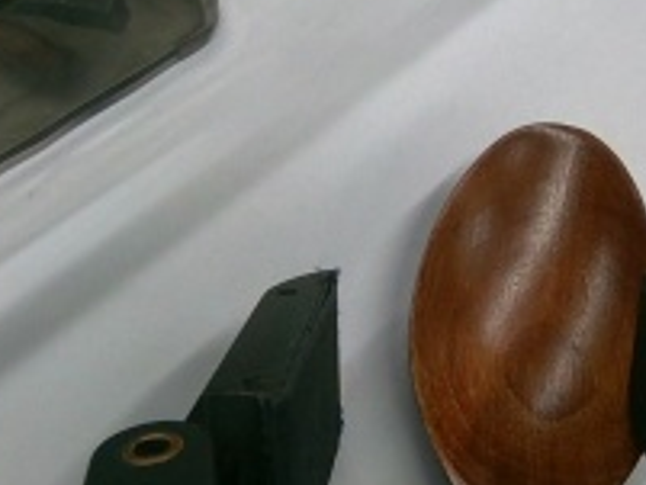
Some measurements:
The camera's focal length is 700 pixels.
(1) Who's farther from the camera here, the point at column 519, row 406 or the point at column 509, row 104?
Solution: the point at column 509, row 104
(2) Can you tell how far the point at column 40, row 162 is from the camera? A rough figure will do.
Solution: 5 inches
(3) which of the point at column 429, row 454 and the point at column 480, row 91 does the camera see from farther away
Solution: the point at column 480, row 91
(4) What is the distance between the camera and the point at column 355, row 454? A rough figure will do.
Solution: 4 inches
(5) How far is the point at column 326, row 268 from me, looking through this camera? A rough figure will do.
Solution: 5 inches
